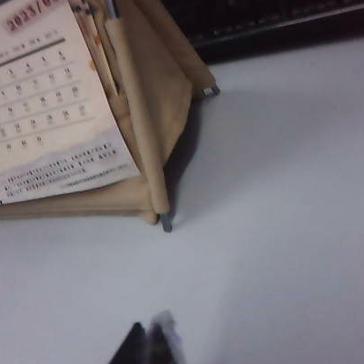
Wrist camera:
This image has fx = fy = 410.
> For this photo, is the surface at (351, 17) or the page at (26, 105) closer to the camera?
page at (26, 105)
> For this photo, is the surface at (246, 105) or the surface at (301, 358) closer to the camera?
surface at (301, 358)
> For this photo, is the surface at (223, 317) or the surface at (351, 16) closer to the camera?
surface at (223, 317)
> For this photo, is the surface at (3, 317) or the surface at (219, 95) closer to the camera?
surface at (3, 317)
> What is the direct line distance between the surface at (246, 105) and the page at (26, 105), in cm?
15.2
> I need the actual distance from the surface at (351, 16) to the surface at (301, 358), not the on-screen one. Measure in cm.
23.1
